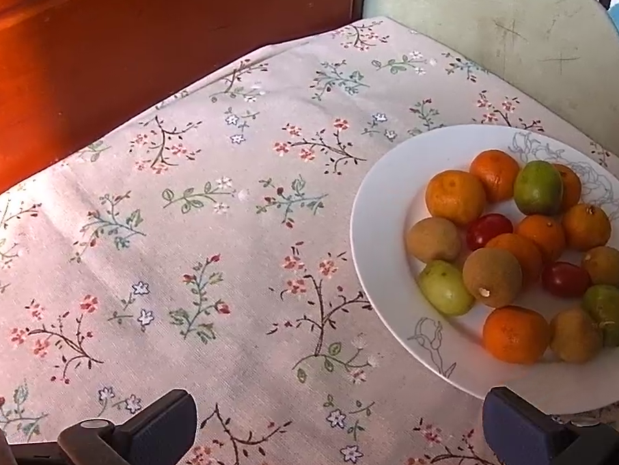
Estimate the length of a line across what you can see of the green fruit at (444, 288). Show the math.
Real span ≈ 3.0 cm
Edges: (431, 261), (458, 316)
Span in pixels = √((458 - 431)² + (316 - 261)²) = 61 px
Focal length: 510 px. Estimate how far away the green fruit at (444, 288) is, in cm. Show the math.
Distance from the camera = focal length × real span / span in pixels = 510 × 3.0 / 61 = 25.1 cm
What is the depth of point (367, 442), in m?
0.222
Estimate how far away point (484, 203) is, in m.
0.278
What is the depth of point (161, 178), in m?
0.307
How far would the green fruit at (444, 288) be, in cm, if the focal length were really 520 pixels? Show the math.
Distance from the camera = focal length × real span / span in pixels = 520 × 3.0 / 61 = 25.6 cm
